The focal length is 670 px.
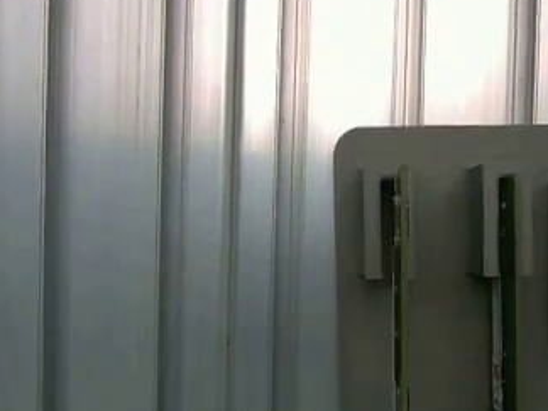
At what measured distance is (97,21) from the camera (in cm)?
24.3

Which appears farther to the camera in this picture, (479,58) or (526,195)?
(479,58)

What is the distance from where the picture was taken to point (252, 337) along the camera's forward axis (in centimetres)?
23.1

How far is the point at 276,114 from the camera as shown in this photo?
23.5cm

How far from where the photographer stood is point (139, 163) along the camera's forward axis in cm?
23.9

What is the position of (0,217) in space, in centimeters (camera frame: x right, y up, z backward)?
(-9.3, -0.5, -24.3)

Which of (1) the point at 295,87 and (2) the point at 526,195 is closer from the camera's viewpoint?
(2) the point at 526,195

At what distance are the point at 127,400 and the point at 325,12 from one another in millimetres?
150

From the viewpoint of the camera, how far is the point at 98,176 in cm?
24.0

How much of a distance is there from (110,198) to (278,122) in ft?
0.207

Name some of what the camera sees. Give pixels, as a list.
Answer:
- ram [401, 312]

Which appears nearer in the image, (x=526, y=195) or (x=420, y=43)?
(x=526, y=195)

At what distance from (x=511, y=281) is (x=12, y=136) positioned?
6.85 inches

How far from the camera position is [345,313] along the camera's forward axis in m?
0.221

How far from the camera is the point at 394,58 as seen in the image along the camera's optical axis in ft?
0.758

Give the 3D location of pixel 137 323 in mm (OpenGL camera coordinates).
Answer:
(-46, -41, -235)

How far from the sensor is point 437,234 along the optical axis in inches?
8.57

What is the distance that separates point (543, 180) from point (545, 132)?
0.016 meters
